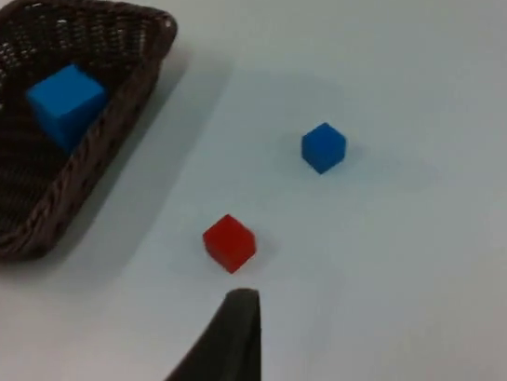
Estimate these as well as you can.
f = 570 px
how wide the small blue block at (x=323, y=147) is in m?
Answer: 0.042 m
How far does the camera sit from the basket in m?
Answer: 0.519 m
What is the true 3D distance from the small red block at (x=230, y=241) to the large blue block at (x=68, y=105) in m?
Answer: 0.190 m
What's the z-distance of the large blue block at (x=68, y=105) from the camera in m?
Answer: 0.491 m
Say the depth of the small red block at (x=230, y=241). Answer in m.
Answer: 0.436 m
